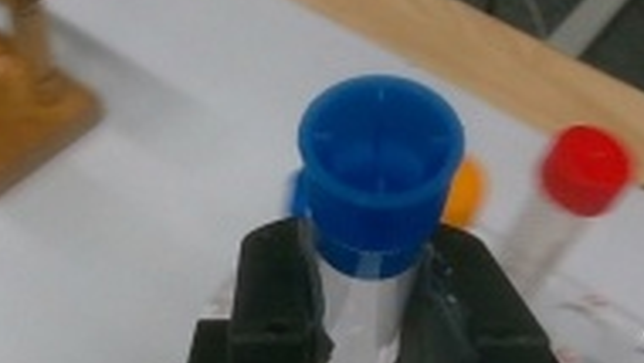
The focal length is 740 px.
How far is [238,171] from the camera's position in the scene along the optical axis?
1.084 feet

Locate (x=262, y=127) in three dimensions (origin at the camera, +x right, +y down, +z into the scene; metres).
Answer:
(-0.028, -0.025, 0.351)

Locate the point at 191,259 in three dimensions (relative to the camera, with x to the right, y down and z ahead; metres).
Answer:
(-0.053, 0.032, 0.296)

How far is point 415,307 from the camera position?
0.295ft

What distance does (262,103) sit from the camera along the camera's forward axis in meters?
0.361

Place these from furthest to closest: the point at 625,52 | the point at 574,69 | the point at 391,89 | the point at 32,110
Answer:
the point at 625,52 → the point at 574,69 → the point at 32,110 → the point at 391,89

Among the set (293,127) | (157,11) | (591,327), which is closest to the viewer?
(591,327)

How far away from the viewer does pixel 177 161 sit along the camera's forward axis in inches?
12.96

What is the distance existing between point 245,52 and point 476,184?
229mm

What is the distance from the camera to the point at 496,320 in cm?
7.9

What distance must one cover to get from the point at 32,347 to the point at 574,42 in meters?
1.367

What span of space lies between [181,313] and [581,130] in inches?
6.41

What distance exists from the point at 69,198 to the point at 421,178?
0.264m

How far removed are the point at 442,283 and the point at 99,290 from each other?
0.220m

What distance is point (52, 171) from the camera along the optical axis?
1.032 ft

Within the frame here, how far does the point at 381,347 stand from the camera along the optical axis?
3.66 inches

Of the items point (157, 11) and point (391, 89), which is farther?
point (157, 11)

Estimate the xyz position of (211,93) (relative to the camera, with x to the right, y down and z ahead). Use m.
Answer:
(-0.054, -0.042, 0.360)

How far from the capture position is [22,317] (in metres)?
0.267

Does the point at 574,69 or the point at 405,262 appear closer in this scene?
the point at 405,262

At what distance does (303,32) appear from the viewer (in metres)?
0.401

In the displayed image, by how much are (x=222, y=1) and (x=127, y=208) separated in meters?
0.151

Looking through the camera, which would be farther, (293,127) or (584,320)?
(293,127)
